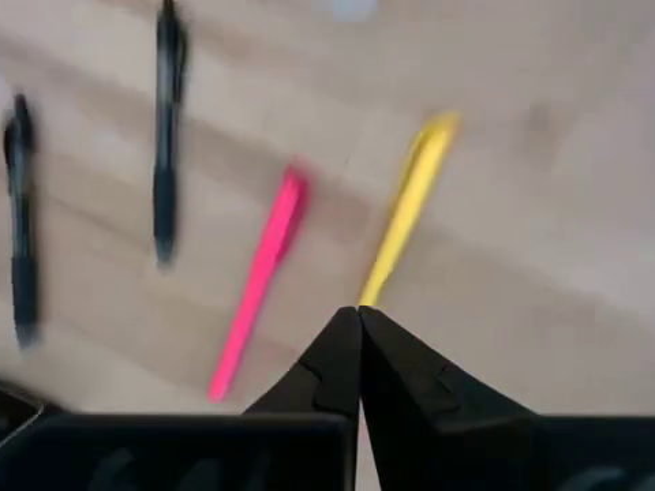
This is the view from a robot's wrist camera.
Please compute the straight-line distance between pixel 227,378 and pixel 389,132. Answer in cm. Format: JSON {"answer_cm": 15}
How distant is pixel 82,265 from pixel 543,374 in cm? Format: JSON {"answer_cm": 25}
For the log: distance between pixel 511,212 and pixel 142,139 in cm? Format: JSON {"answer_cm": 19}
Let me know the depth of pixel 142,139. Answer in cm. Format: JSON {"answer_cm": 23}
Looking at this photo, what's the depth of pixel 227,378 in cm? Format: JSON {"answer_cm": 23}
What distance is pixel 640,390 from the camera at in cm? Format: JSON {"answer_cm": 23}
What's the distance to pixel 82,265 from the camera position in cm? Format: JSON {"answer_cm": 23}
